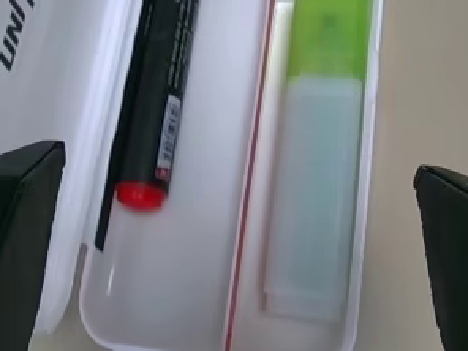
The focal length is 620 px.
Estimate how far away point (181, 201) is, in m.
0.214
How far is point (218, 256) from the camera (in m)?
0.206
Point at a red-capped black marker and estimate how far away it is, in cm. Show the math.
Location: (155, 124)
Opposite edges: (145, 49), (189, 56)
Size in the image = √((189 - 145)² + (56 - 49)²) = 45 px
Physical size ≈ 1.6 cm
Depth = focal length × physical size / size in the image = 620 × 1.6 / 45 = 22.0 cm
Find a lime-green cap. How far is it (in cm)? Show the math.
Location: (331, 10)
Opposite edges: (291, 28), (367, 34)
Size in the image = √((367 - 291)² + (34 - 28)²) = 76 px
Physical size ≈ 2.6 cm
Depth = focal length × physical size / size in the image = 620 × 2.6 / 76 = 21.2 cm
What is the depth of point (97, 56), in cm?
21.9
